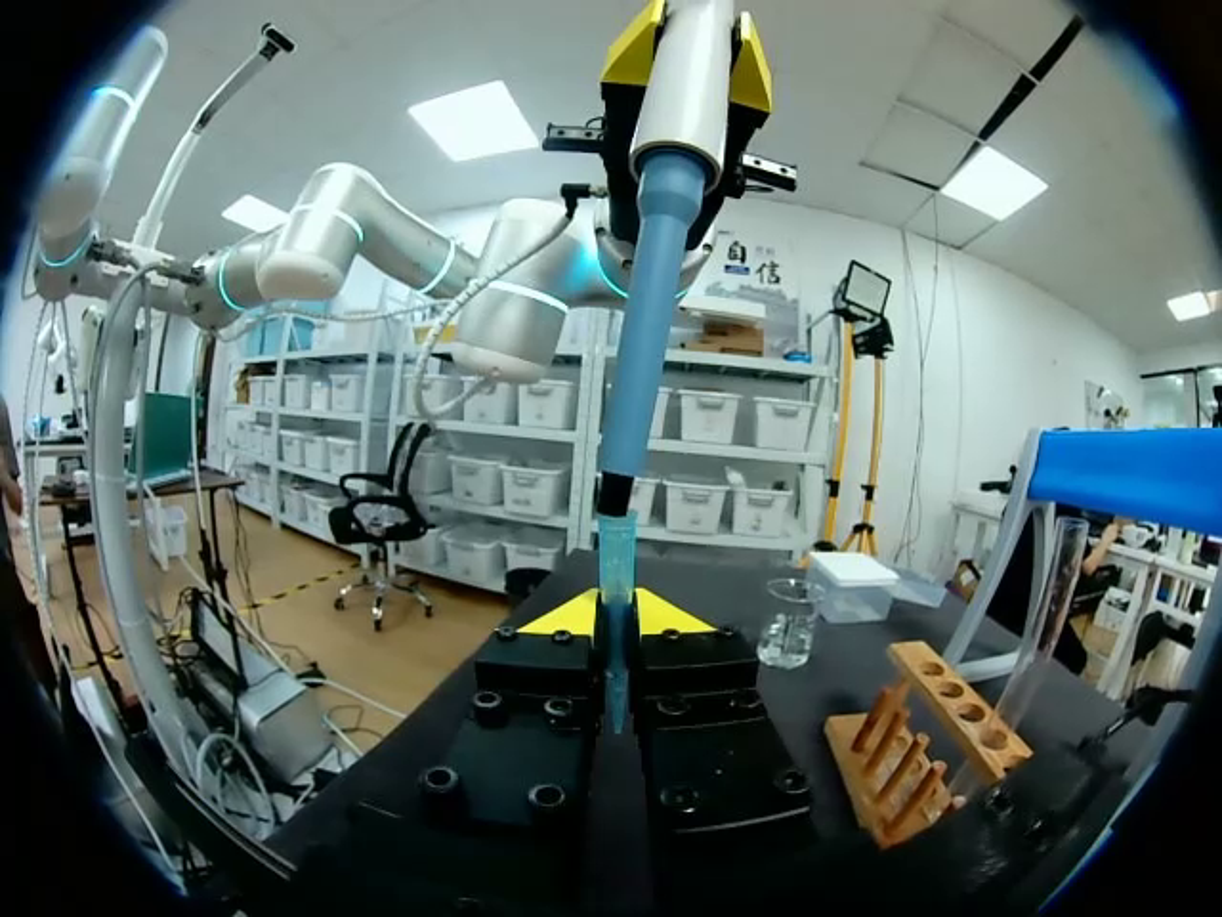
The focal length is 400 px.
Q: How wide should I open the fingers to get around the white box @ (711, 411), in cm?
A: 23.9 centimeters.
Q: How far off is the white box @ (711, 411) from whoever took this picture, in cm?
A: 180.3 centimeters.
